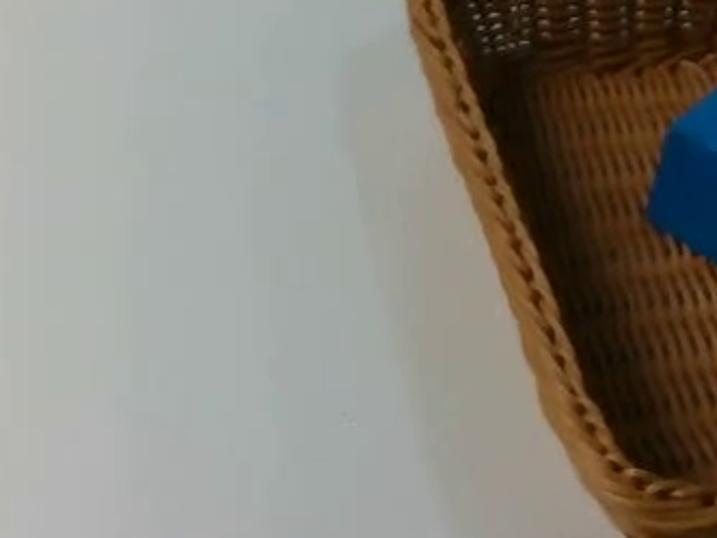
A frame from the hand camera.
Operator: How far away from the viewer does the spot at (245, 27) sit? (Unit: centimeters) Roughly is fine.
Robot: 64 cm
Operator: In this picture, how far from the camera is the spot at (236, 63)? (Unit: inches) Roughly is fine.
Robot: 24 in
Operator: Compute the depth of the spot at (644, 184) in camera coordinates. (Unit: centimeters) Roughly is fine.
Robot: 56 cm
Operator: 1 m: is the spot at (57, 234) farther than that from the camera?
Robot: no
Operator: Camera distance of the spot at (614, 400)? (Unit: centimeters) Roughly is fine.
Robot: 49 cm
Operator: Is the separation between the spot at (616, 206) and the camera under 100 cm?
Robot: yes
